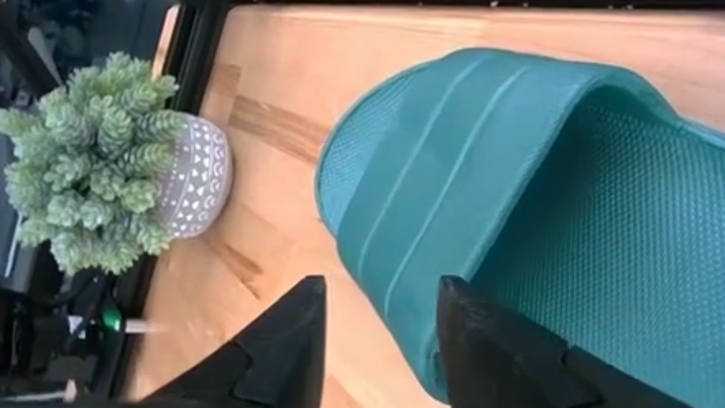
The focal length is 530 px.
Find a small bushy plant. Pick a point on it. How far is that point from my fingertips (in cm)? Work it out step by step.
Where the fingertips would meet: pixel (386, 299), depth ≈ 11.0 cm
Small bushy plant: pixel (92, 137), depth ≈ 33.4 cm
Ahead = object depth - fingertip depth = 33.4 - 11.0 = 22.4 cm
Right of the fingertips ≈ -16.4 cm
Down from the fingertips ≈ -6.2 cm
Straight-line distance = √(ahead² + right² + down²) = √(22.4² + (-16.4)² + (-6.2)²) = 28.4 cm
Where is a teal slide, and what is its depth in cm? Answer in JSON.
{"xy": [520, 176], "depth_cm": 13.6}
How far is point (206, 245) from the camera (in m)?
0.433
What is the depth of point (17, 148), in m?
0.329
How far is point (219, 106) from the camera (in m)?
0.459
